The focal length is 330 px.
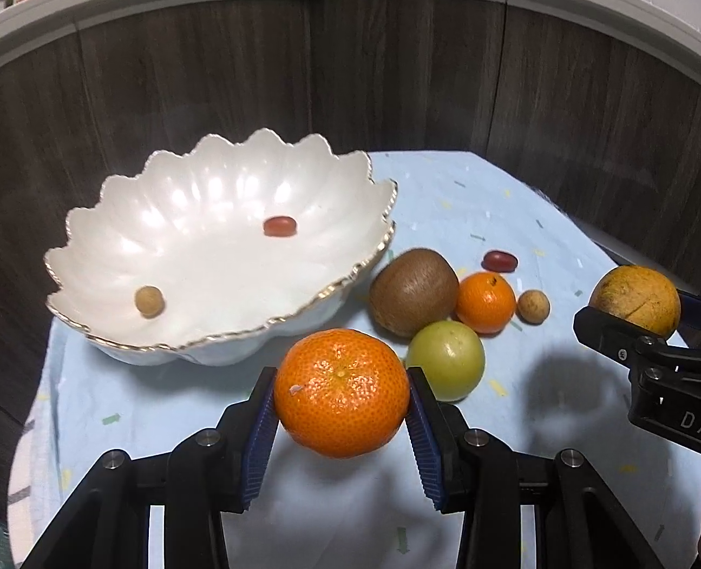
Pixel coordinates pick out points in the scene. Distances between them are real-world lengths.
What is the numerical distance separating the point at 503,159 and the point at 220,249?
0.46 meters

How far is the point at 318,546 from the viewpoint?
128mm

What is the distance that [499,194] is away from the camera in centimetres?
38.2

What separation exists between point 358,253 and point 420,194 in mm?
173

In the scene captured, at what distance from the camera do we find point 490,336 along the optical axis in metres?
0.23

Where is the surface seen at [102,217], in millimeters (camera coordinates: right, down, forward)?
(-235, -66, 247)

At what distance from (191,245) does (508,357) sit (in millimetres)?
292

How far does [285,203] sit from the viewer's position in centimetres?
33.4

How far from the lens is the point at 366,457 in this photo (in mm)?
167

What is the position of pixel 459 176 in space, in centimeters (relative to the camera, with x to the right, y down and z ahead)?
(14.7, -14.5, 41.4)

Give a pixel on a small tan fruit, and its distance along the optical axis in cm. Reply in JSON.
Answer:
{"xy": [149, 299], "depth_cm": 21.3}

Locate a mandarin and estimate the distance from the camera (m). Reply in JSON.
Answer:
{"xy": [340, 392], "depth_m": 0.092}

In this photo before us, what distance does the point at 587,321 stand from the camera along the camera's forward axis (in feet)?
0.44

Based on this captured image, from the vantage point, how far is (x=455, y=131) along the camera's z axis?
0.51m

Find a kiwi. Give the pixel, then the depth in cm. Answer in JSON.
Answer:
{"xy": [413, 292], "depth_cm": 20.4}

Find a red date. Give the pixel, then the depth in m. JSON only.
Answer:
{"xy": [500, 260], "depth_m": 0.274}

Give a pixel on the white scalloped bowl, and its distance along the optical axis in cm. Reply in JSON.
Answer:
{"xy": [91, 277], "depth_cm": 21.2}

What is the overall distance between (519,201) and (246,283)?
332 millimetres

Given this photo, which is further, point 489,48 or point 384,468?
point 489,48

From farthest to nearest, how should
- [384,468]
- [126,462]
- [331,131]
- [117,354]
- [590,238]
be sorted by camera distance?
[331,131], [590,238], [384,468], [117,354], [126,462]

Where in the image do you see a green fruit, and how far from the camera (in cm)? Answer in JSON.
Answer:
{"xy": [445, 359], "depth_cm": 17.2}

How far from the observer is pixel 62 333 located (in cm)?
20.4
